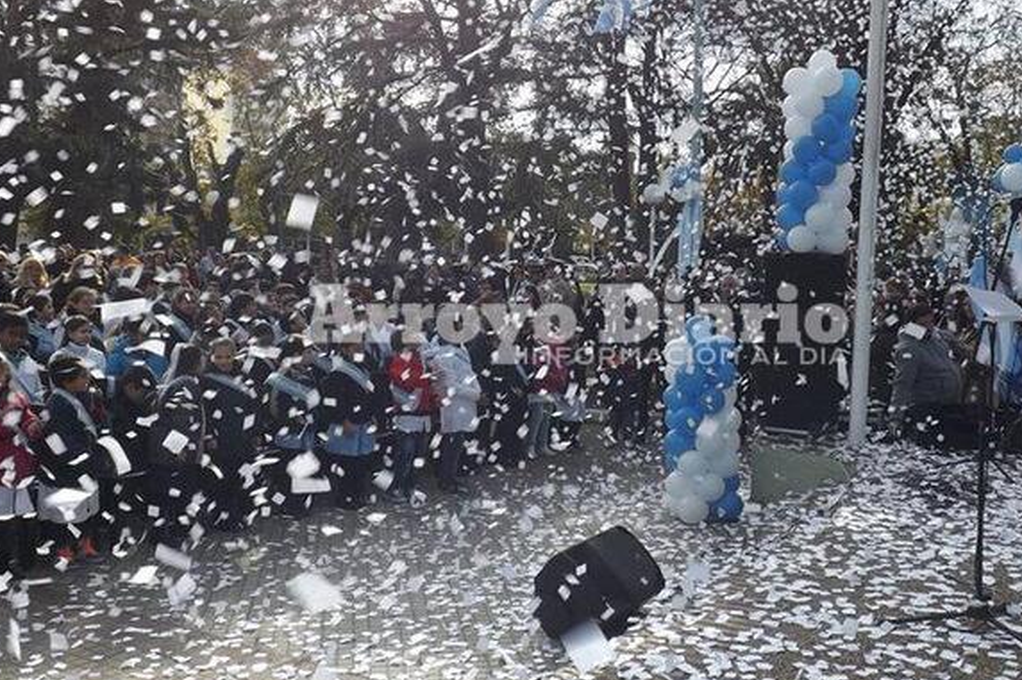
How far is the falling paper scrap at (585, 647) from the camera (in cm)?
526.2
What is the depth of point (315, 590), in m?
7.04
